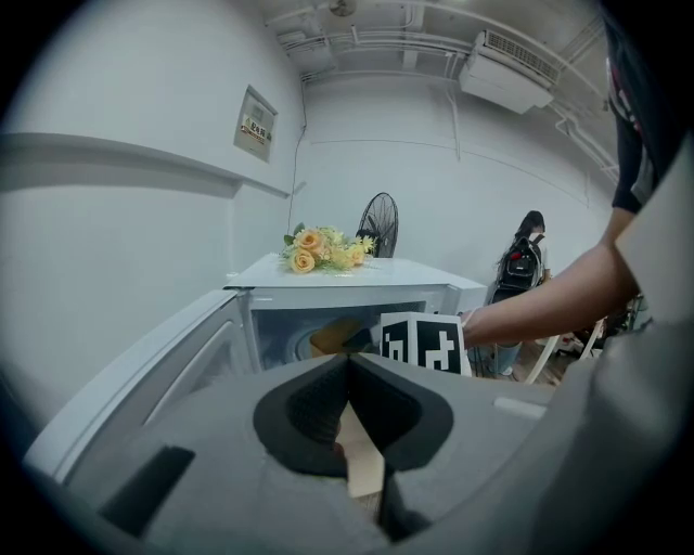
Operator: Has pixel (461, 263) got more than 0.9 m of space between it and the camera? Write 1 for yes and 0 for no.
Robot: 1
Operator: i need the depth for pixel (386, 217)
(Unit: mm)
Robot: 1452 mm
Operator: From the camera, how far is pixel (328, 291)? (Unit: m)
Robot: 0.211 m
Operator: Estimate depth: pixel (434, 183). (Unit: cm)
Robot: 147.0 cm
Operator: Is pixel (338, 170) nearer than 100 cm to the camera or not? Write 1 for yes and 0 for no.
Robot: 0
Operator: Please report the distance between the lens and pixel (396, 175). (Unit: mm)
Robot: 1517 mm
